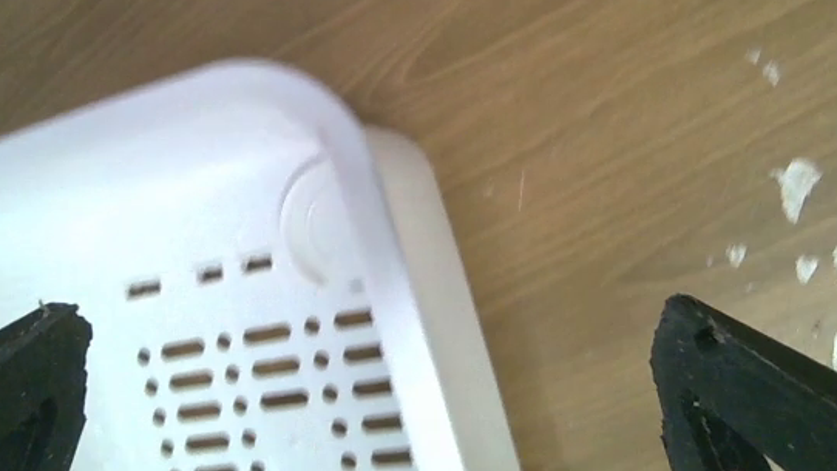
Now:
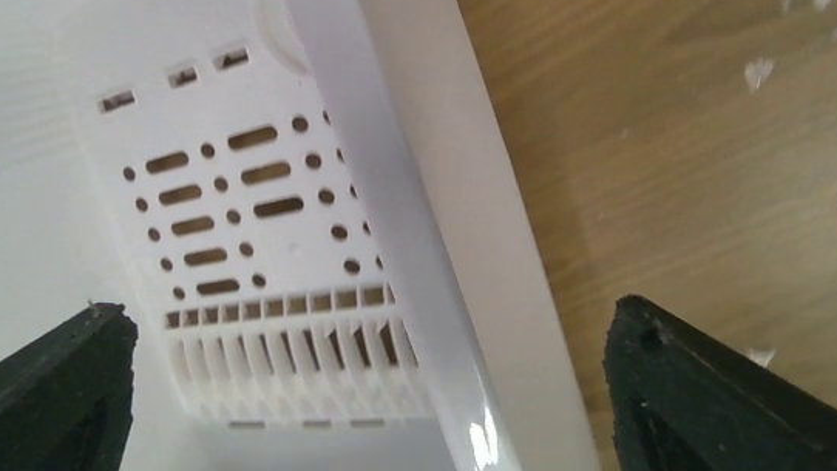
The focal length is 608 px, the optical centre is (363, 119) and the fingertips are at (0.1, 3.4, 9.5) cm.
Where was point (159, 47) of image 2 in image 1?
[191, 246]
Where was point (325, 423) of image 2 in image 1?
out of view
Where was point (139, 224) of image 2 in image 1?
[146, 406]
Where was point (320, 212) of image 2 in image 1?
[323, 408]
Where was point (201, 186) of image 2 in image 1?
[213, 374]
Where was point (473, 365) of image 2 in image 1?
out of view
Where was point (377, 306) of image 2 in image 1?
out of view
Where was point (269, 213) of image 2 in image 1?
[275, 405]
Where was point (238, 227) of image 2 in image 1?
[243, 416]
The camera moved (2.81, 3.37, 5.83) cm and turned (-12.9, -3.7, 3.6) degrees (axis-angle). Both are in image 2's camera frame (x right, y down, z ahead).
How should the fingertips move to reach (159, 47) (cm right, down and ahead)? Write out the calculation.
Same point in image 1: (191, 246)
Lens distortion: small
Corrected for the turn = (191, 246) rotated by (12.9, 3.7, -3.6) degrees = (240, 115)
Shift in x = 240 − 159 = 81 px
Pixels from centre = 240 − 363 = -123 px
Depth = (focal length × move right − pixels from centre × move ahead) ÷ shift = (608 × 2.81 − (-123) × 5.83) ÷ 81 = (1708.48 − (-717.09)) ÷ 81 = 2425.57 ÷ 81 = 29.9 cm
Right of the camera = (x − centre x) × depth ÷ focal length = (159 − 363) × 29.9 ÷ 608 = -10.0 cm
Down from the camera = (y − centre y) × depth ÷ focal length = (47 − 119) × 29.9 ÷ 608 = -3.5 cm
Offset = (right, down, depth) − fingertips = (-10.0, -3.5, 29.9) − (0.1, 3.4, 9.5) = (-10.1, -6.9, 20.4) cm
Would the fingertips close on that exact spot? no
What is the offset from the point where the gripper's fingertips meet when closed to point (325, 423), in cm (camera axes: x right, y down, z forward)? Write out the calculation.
Same point in image 1: out of view, so can't triangulate
Estimated depth ≈ 32.3 cm
Right of the camera ≈ -2.1 cm
Down from the camera ≈ 16.3 cm
Offset = (right, down, depth) − fingertips = (-2.1, 16.3, 32.3) − (0.1, 3.4, 9.5) = (-2.2, 12.9, 22.8) cm
Would the fingertips close on that exact spot? no
